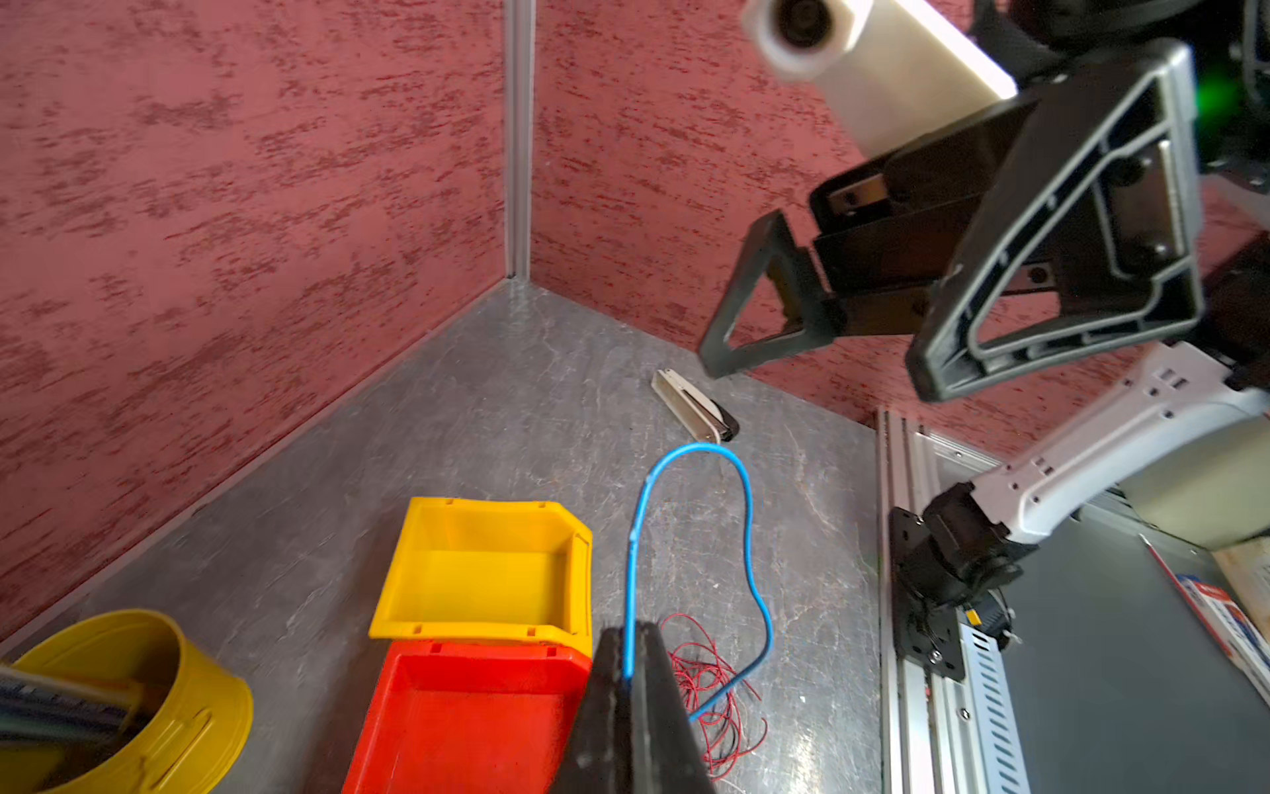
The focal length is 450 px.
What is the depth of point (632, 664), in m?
0.080
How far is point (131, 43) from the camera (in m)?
0.319
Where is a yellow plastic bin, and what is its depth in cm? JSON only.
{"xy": [491, 564], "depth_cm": 47.5}
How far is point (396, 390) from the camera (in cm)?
62.1
